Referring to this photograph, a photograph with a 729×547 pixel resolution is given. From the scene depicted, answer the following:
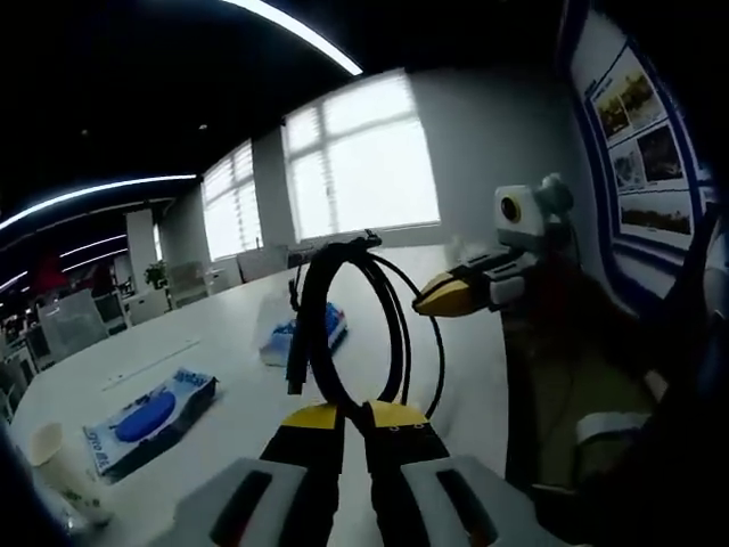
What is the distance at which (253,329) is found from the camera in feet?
1.588

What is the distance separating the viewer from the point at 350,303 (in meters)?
0.572

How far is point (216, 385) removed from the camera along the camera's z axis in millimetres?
279

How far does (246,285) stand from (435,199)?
175.0 centimetres

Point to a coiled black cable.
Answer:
(322, 313)

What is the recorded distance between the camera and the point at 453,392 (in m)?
0.217

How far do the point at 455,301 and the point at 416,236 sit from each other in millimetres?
2135

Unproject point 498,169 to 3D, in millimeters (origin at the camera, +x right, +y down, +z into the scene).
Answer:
(1195, -1042, 1641)

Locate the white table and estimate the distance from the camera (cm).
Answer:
(228, 392), 26.1 cm

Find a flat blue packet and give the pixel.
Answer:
(149, 416)

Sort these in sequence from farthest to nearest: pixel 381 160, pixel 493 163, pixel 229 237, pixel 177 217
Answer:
pixel 177 217, pixel 229 237, pixel 381 160, pixel 493 163

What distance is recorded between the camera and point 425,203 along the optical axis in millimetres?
2096

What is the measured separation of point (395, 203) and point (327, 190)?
0.845m

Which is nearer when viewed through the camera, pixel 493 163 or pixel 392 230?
pixel 493 163

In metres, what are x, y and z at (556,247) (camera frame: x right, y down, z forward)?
(0.188, -0.040, 0.171)

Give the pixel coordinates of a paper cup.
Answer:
[44, 450]

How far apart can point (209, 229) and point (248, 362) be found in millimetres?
4773

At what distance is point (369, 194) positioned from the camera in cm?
235.3

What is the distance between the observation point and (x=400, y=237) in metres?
2.284

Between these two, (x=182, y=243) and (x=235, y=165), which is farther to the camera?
(x=182, y=243)

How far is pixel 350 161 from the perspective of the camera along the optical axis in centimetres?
234.3
